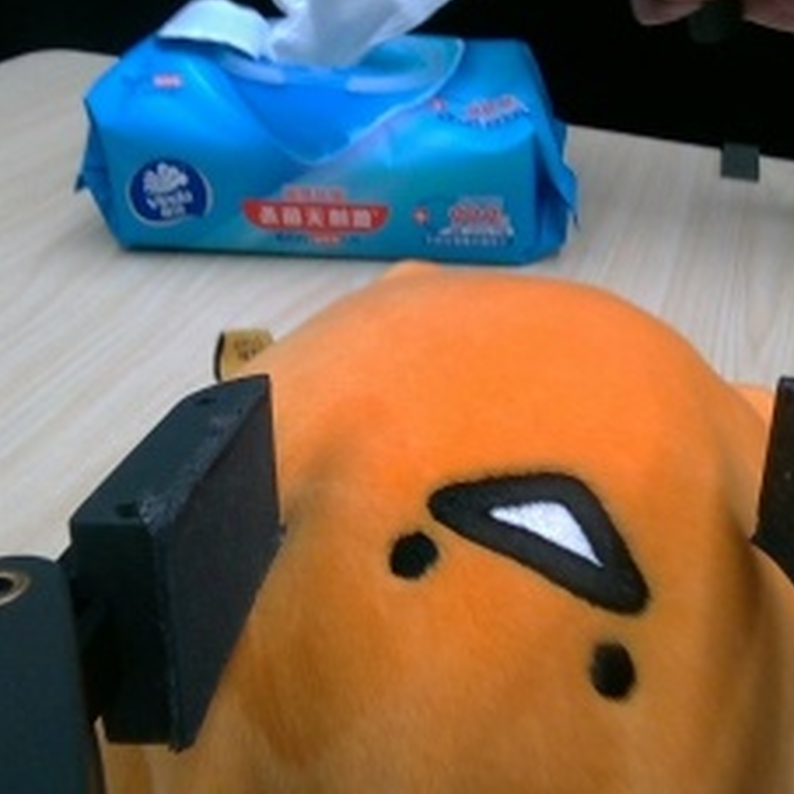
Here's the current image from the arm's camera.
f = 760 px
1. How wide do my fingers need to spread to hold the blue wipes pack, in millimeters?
77
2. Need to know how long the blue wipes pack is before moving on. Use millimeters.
197
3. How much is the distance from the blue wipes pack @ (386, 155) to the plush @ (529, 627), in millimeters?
259
